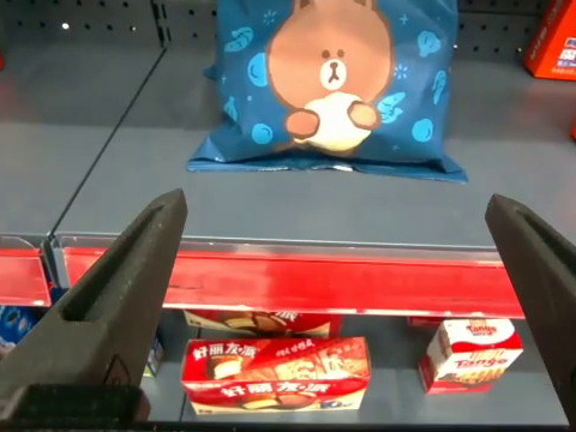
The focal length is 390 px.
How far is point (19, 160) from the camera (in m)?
0.303
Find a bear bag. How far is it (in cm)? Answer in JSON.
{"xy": [331, 83], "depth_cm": 26.5}
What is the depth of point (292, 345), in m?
0.520
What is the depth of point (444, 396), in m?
0.586
